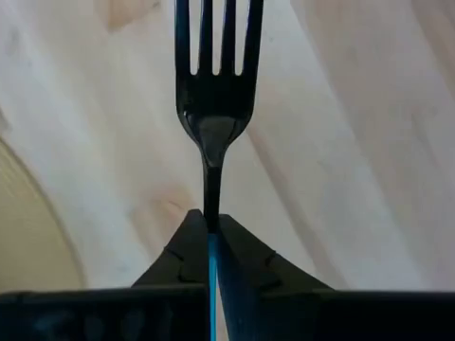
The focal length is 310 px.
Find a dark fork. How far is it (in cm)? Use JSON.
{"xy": [214, 96], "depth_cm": 9.5}
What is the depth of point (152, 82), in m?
0.170
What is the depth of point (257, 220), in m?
0.172
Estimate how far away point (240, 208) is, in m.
0.173
